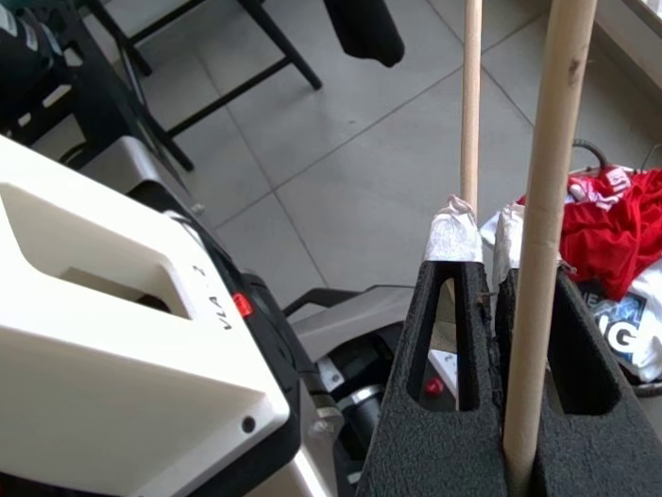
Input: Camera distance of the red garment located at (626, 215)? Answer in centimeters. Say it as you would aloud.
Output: Eighty centimetres
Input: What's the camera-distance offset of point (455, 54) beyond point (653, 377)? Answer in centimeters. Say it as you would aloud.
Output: Seventy-two centimetres
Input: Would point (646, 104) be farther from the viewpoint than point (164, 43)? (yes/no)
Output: No
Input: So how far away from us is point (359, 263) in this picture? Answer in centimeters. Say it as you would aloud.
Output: One hundred forty-two centimetres
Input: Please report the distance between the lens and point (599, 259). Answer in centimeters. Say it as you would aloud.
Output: Eighty centimetres
